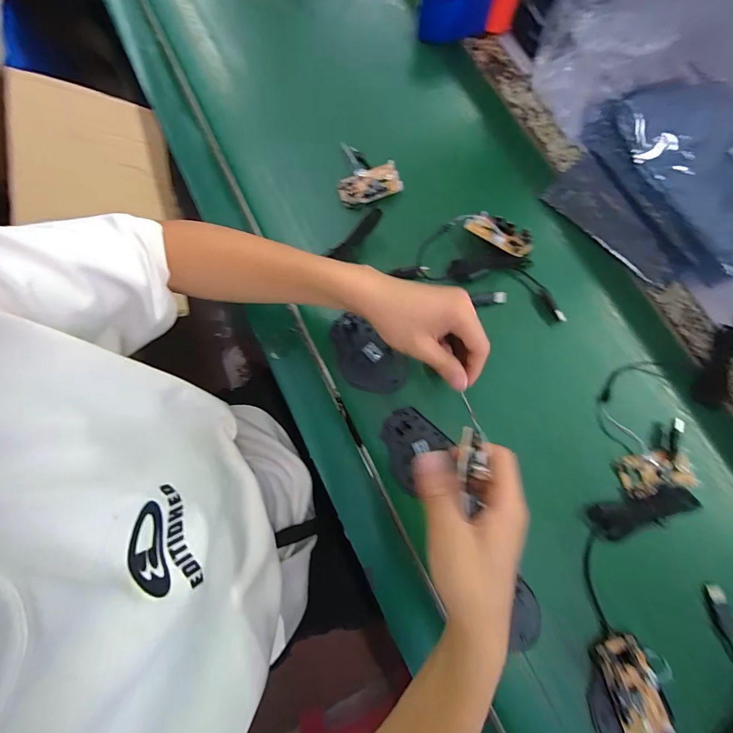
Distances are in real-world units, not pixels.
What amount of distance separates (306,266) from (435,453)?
20.4cm

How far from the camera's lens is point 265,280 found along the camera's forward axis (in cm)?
35.8

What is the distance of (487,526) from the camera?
0.845 ft

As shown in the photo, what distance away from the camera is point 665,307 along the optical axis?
1.555ft

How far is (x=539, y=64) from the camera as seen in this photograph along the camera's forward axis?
54.1 centimetres

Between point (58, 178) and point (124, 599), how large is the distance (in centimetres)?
58.2

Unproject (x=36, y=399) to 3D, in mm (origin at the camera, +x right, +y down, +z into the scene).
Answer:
(-193, 19, 215)

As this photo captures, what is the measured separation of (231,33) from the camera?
2.004ft

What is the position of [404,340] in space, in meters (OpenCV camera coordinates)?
(0.034, -0.023, 0.333)

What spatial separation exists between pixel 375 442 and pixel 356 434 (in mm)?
25

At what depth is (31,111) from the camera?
1.612ft

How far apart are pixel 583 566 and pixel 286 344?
0.416 m

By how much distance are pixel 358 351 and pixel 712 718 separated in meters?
0.521

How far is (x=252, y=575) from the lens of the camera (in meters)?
0.384

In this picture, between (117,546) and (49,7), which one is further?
(49,7)

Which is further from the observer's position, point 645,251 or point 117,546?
point 645,251

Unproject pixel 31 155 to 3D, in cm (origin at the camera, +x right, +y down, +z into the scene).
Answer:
(-45.3, -28.4, 49.7)

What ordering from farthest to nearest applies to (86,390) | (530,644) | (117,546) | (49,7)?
(49,7) > (530,644) > (86,390) > (117,546)

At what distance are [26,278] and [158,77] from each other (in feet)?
1.611

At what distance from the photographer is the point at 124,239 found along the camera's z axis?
319 mm

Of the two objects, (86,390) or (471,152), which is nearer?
(86,390)

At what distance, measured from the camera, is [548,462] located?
17.83 inches

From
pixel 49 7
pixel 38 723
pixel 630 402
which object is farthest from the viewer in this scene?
pixel 49 7
